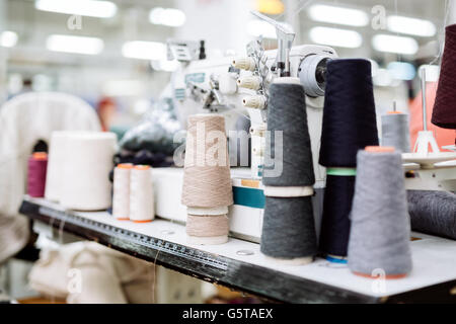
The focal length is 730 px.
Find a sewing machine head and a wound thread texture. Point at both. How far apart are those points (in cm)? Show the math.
Sewing machine head: pixel (251, 85), depth ≈ 123.0 cm
Wound thread texture: pixel (380, 217), depth ≈ 99.3 cm
Difference in the image plane ≈ 26.3 cm
Depth difference = 123.0 − 99.3 = 23.7 cm
Total distance = √(difference in the image plane² + depth difference²) = √(26.3² + 23.7²) = 35.4 cm
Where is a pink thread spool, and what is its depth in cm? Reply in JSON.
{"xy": [36, 174], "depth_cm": 179.9}
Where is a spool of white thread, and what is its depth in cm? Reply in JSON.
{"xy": [87, 170], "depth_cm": 155.8}
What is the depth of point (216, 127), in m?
1.23
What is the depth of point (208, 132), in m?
1.23
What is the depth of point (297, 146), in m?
1.09
